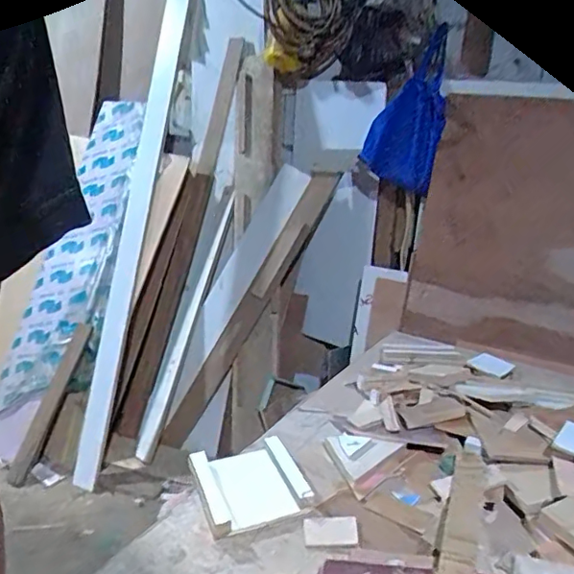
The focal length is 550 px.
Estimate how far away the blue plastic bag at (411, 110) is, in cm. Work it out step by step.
Edges: (444, 22), (391, 183)
True size: about 46.7 cm
Size in the image = sqrt((444 - 391)^2 + (183 - 22)^2) = 169 px
Depth = focal length * true size / size in the image = 550 * 46.7 / 169 = 152.0 cm
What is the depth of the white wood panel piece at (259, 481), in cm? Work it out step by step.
Edges: (203, 506), (303, 474)
True size: about 14.0 cm
Size in the image = sqrt((303 - 203)^2 + (506 - 474)^2) = 105 px
Depth = focal length * true size / size in the image = 550 * 14.0 / 105 = 73.3 cm
